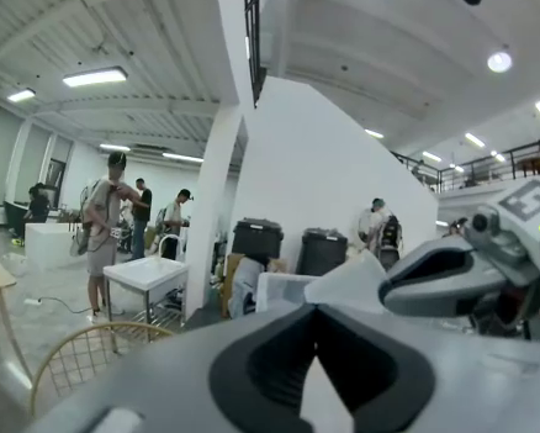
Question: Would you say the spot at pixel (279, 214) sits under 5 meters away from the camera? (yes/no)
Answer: Yes.

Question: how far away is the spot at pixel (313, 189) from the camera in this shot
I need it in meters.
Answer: ~2.9 meters.

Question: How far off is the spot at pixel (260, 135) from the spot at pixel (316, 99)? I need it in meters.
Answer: ~1.3 meters.

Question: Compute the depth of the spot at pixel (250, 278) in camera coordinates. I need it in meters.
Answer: ~1.4 meters.

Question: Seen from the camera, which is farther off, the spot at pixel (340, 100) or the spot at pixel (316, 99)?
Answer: The spot at pixel (340, 100).

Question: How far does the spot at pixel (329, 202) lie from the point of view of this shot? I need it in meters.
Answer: ~2.9 meters.

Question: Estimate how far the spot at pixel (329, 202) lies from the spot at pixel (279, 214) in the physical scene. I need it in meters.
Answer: ~0.8 meters.

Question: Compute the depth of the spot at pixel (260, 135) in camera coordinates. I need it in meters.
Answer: ~2.9 meters.

